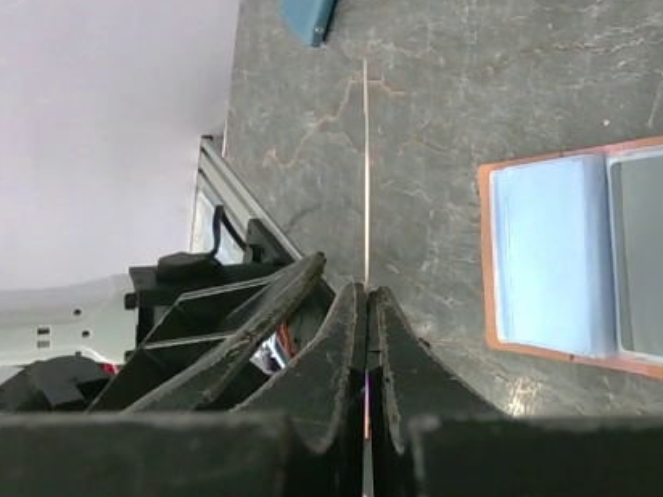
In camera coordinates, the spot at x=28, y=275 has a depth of 82.8cm.
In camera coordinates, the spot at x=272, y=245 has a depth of 63.2cm.
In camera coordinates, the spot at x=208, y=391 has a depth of 19.1cm.
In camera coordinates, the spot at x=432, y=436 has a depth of 3.5cm.
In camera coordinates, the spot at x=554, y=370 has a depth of 32.5cm.
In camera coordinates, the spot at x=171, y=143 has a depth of 82.7cm.
